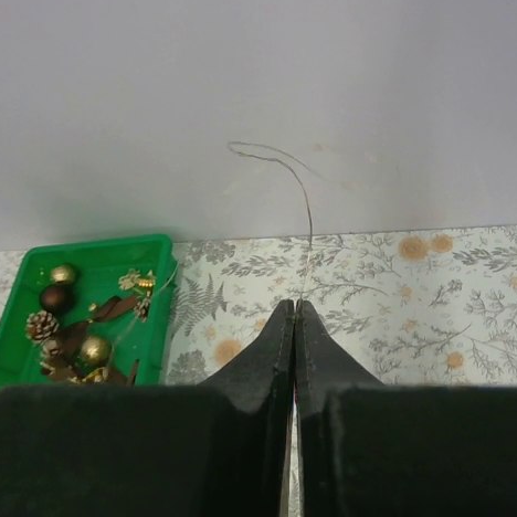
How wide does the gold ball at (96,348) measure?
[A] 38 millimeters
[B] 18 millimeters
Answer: A
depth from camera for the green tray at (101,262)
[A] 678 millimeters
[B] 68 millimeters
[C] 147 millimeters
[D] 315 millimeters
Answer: A
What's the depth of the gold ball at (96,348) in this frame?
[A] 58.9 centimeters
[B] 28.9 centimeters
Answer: A
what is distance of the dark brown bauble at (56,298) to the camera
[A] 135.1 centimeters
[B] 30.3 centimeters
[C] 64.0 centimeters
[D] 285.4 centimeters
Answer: C
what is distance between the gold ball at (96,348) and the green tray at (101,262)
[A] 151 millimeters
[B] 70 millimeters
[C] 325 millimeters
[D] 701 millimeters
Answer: A
